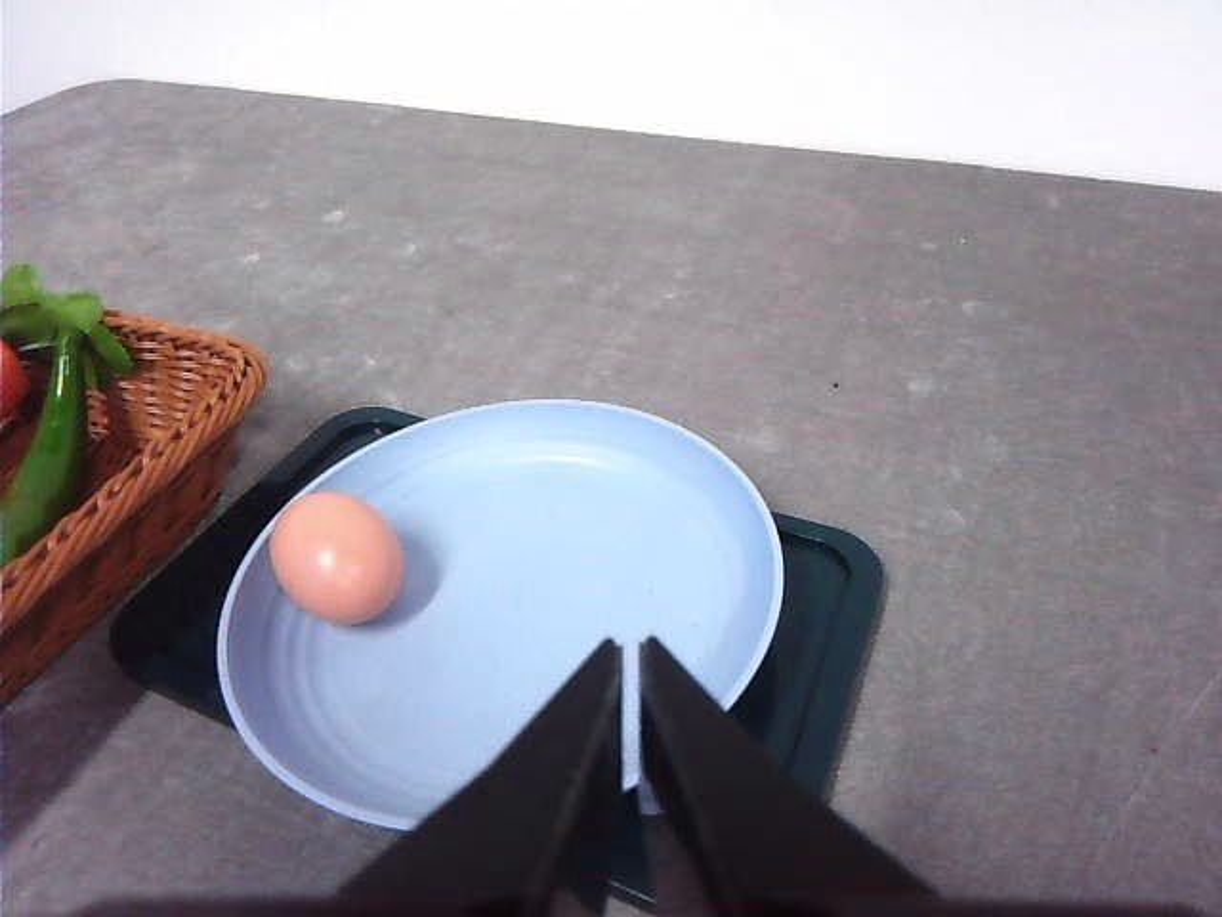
[request] How far should the jaws open to grab the egg? A rough figure will do.
[reply] I'd put it at 5 cm.
[request] Next: the egg or the plate, which is closer to the camera?
[reply] Should be the egg.
[request] From where this photo was taken, how far away is the tray near x=795, y=705? A rough figure will do.
[reply] I'd estimate 30 cm.
